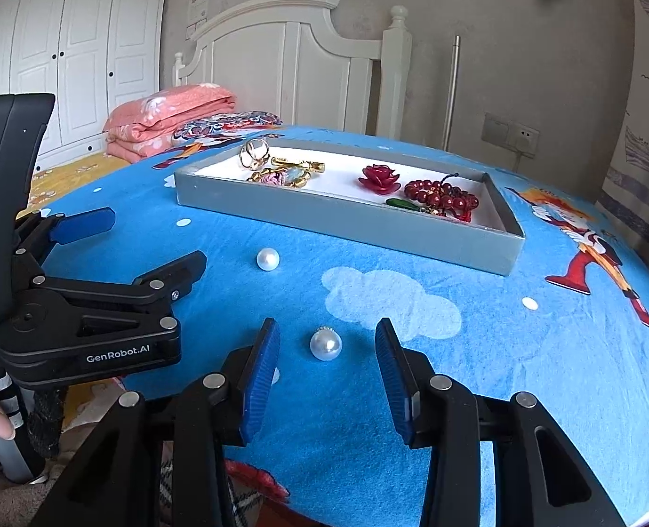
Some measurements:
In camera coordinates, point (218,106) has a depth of 114.7 cm.
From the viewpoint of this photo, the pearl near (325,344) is 11.9 cm away.
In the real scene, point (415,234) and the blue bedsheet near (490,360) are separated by 9.7 cm, point to point.
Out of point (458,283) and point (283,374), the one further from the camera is point (458,283).
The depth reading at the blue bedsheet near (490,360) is 12.3 cm.
